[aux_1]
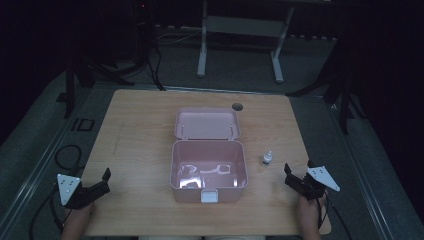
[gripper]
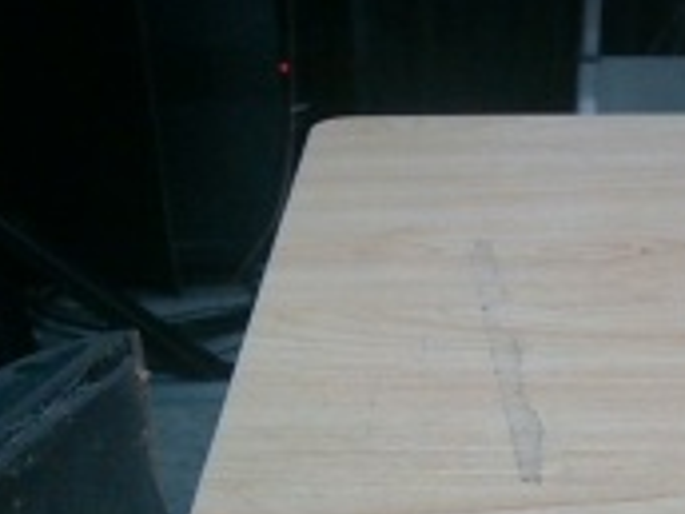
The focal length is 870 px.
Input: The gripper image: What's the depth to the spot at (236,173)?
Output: Its depth is about 137.7 cm.
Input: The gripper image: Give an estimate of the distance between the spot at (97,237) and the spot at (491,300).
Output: Close to 121.5 cm.
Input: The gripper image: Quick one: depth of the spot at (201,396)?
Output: Close to 122.2 cm.
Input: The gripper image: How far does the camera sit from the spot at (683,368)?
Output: It's about 24.9 cm away.
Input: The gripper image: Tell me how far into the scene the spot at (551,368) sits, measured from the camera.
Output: I'd estimate 25.5 cm.
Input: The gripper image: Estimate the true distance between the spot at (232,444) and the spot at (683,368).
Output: Approximately 13.4 cm.
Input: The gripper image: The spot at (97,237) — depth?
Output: The depth is 143.2 cm.
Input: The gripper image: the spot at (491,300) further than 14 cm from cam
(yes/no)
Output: yes
